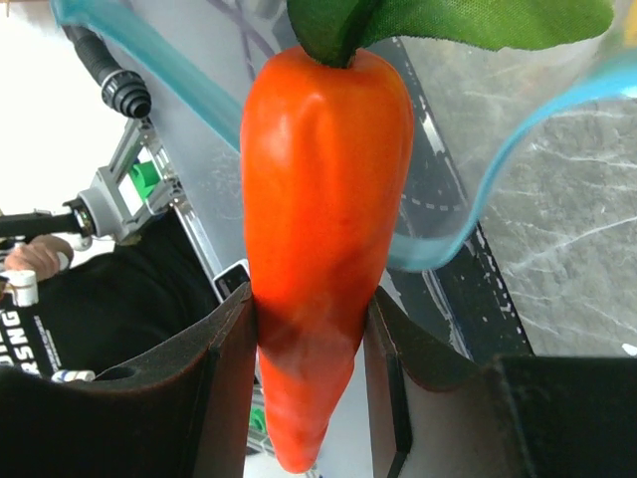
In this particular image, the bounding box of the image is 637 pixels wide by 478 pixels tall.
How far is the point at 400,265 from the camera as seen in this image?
41.9cm

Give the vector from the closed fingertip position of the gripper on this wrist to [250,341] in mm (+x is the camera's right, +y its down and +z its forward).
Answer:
(-18, 10, -32)

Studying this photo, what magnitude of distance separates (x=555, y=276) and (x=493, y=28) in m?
0.28

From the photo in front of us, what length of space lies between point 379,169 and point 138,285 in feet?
3.47

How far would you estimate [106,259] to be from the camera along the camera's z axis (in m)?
1.07

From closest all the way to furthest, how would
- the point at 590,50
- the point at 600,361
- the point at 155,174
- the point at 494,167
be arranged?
the point at 600,361 → the point at 590,50 → the point at 494,167 → the point at 155,174

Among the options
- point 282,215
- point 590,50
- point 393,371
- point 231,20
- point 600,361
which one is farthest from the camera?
point 231,20

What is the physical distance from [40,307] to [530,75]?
104.9 cm

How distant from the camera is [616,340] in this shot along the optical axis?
295 mm

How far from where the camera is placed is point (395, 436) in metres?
0.07

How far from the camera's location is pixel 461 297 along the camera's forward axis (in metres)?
0.38

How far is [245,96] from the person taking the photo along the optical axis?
502mm

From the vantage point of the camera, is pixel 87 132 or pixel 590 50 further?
pixel 87 132

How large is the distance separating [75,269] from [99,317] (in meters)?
0.14

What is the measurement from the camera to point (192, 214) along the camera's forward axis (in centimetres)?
75.1

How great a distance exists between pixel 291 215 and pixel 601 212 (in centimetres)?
25.7

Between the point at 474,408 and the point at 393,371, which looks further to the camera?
the point at 393,371

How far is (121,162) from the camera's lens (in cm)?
87.3

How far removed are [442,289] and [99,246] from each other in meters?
0.95

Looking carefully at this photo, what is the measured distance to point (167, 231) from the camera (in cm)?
107.0

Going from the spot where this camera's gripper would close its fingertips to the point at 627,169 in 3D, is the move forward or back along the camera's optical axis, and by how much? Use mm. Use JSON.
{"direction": "forward", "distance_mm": 103}

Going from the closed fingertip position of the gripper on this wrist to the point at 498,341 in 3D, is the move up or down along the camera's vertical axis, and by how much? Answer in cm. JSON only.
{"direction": "down", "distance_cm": 7.1}

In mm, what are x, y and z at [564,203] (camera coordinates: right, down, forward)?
(168, -24, 287)

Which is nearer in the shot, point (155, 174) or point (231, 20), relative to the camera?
point (231, 20)

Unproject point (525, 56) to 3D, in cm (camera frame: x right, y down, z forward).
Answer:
(13.3, -11.7, 27.1)

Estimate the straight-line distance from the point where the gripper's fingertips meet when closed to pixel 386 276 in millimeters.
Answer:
302

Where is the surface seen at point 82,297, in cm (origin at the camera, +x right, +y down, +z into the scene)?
(-53.5, 13.2, 99.3)
